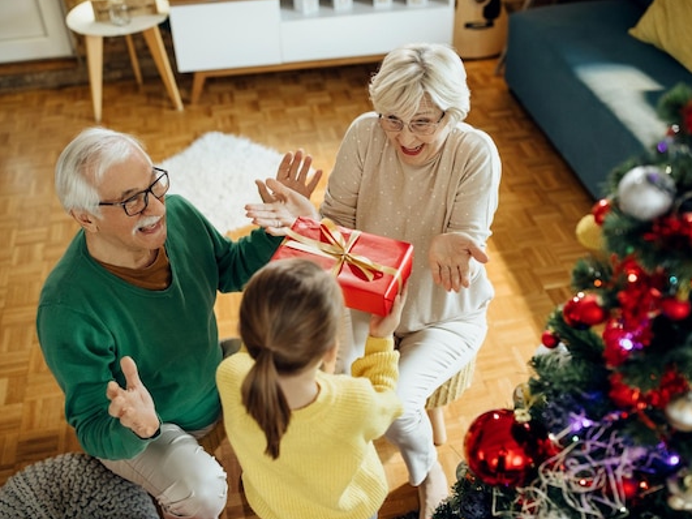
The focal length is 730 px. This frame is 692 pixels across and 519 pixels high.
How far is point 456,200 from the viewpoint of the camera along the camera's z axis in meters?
1.91

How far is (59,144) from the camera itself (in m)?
3.70

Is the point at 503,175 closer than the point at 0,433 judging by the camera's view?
No

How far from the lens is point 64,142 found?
3705 millimetres

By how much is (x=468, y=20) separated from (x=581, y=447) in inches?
135

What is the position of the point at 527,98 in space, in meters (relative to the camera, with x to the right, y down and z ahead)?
(0.90, -0.80, 3.62)

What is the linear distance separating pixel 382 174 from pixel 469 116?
6.35 ft

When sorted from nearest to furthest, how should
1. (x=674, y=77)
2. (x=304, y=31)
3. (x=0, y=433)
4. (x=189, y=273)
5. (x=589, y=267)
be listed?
1. (x=589, y=267)
2. (x=189, y=273)
3. (x=0, y=433)
4. (x=674, y=77)
5. (x=304, y=31)

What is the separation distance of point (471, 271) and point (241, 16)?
96.9 inches

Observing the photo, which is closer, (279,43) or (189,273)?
(189,273)

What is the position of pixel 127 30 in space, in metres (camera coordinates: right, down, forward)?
(-1.08, -1.13, 3.59)

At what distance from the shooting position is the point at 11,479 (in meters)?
2.04

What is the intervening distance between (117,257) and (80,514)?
0.74 m

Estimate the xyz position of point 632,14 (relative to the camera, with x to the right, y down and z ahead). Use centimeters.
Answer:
(137, -117, 350)

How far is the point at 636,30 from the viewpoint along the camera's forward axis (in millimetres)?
3320

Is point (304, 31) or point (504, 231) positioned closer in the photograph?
point (504, 231)

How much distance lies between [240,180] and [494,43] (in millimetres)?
1846

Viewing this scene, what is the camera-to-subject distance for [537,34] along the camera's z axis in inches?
136

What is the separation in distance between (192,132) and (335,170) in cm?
192

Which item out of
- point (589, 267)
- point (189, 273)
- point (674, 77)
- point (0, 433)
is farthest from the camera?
point (674, 77)

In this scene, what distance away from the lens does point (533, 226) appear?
121 inches

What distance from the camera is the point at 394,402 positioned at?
142 centimetres

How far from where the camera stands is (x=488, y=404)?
2.38m
